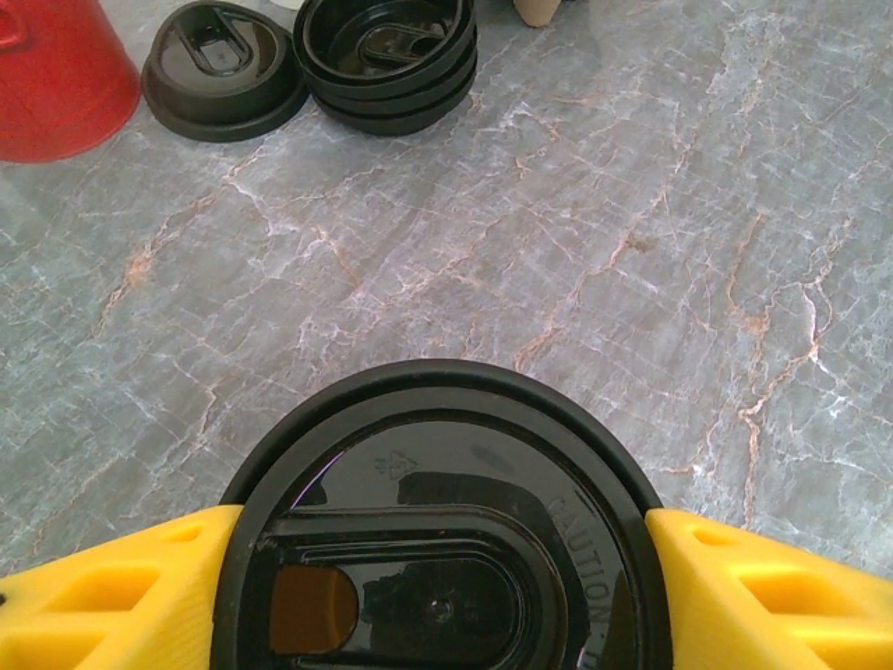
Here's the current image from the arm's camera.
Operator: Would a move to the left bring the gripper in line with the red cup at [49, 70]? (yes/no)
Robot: Yes
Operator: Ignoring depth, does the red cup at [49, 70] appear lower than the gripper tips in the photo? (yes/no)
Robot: No
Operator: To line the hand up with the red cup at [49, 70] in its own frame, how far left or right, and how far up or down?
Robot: Left 6.9 in / up 2.9 in
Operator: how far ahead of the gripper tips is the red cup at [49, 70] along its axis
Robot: 7.7 in
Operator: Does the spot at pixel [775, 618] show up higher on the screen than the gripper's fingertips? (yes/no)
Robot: No
